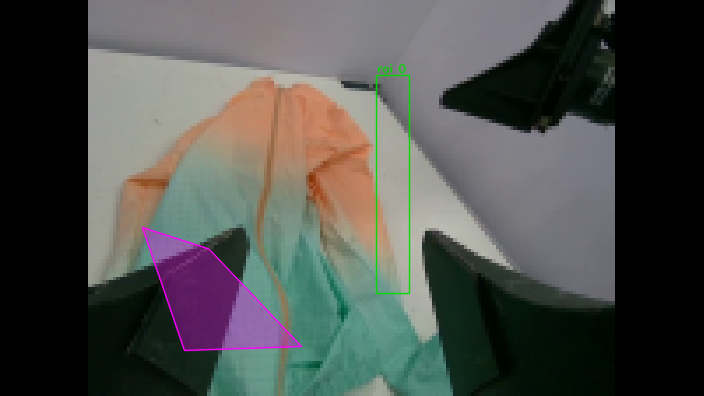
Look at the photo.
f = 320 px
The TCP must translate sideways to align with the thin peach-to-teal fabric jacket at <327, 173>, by three centimetres to the left.
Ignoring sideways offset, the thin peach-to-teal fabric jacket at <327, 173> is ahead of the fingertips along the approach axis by thirty-two centimetres.
